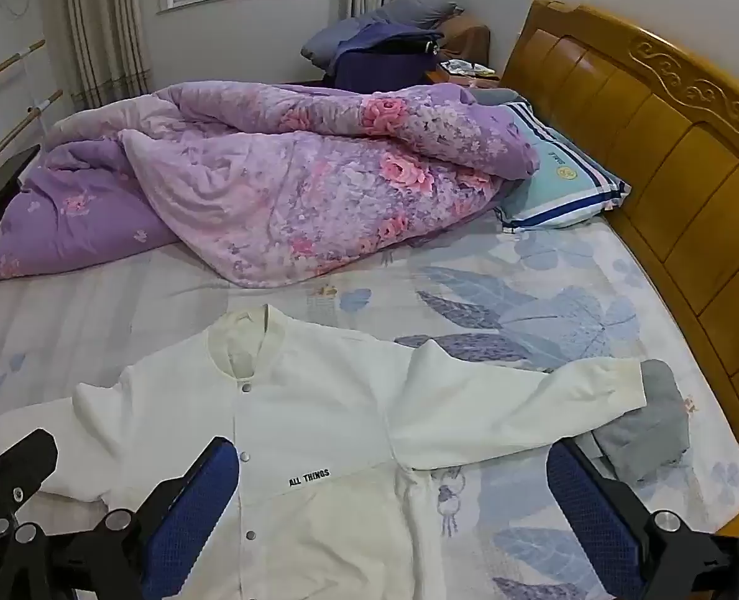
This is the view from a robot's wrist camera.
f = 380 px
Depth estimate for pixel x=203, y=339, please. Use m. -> About 0.682 m.
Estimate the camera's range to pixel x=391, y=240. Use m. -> About 0.820 m.
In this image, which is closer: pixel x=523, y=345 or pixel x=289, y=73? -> Pixel x=523, y=345.
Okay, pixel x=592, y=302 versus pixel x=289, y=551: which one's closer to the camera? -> Pixel x=289, y=551.
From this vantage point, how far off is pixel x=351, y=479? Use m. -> About 0.531 m.
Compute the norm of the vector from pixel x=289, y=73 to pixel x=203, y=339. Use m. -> About 2.734 m.
